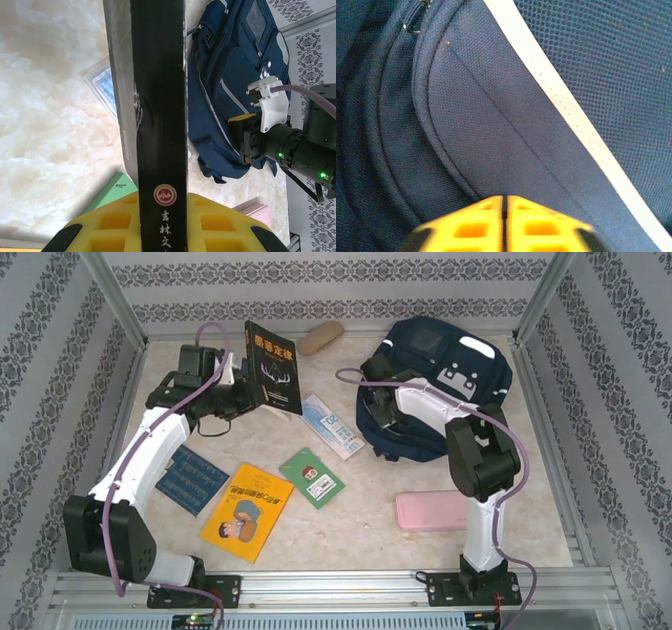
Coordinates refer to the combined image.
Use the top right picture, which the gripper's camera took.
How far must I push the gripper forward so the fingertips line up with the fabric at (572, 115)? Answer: About 1.9 centimetres, forward only.
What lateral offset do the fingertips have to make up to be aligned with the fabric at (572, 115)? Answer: Around 3.1 centimetres right.
